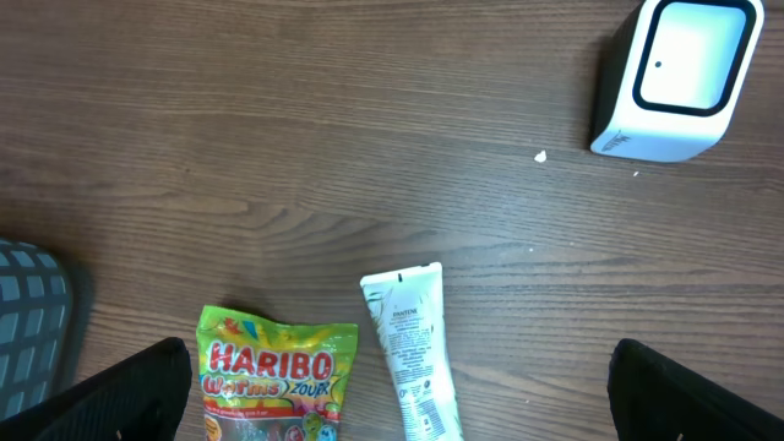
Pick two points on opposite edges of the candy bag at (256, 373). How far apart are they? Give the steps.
Real span ≈ 12.9 cm
Endpoints: (200, 373), (349, 373)
Apparent span = 349 - 200 = 149 px
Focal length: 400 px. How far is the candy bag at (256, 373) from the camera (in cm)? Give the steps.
Depth = focal length · real span / apparent span = 400 · 12.9 / 149 = 34.6 cm
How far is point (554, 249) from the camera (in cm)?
37.5
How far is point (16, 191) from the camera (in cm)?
41.3
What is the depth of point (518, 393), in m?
0.367
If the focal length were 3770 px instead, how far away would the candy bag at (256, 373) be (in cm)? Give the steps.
Depth = focal length · real span / apparent span = 3770 · 12.9 / 149 = 326.4 cm
